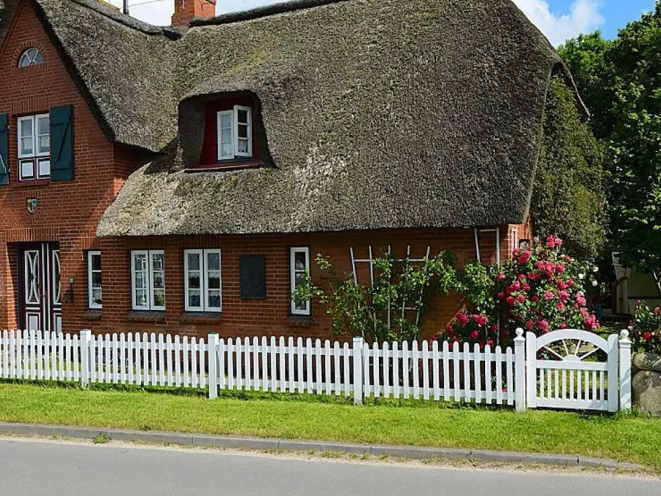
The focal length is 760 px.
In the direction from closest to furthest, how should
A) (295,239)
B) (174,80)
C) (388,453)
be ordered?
(388,453) < (295,239) < (174,80)

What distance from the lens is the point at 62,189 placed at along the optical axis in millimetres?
16563

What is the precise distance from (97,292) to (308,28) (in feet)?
24.3

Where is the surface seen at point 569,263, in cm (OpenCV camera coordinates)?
(413, 27, 1302)

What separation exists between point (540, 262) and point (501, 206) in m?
1.07

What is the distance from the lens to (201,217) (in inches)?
561

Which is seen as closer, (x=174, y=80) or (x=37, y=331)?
(x=37, y=331)

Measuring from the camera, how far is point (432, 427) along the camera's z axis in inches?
370

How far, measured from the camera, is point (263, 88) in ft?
48.8

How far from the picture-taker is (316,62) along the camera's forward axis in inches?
625

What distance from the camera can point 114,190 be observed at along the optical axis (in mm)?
15945

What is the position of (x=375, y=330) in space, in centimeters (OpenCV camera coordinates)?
(76, 141, 1297)

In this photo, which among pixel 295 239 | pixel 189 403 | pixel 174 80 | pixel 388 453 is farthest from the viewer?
pixel 174 80

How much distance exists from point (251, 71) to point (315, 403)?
7430 millimetres

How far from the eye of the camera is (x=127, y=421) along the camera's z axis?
1028 centimetres

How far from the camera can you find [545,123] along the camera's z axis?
48.7ft

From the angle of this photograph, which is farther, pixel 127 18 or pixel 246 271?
pixel 127 18

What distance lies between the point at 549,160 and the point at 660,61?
11921 millimetres

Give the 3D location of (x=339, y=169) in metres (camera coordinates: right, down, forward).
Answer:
(0.16, -1.40, 13.56)

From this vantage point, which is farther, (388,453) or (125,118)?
(125,118)

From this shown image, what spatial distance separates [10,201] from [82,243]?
7.58 feet

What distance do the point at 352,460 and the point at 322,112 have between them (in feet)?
26.0

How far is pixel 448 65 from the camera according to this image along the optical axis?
1424 centimetres
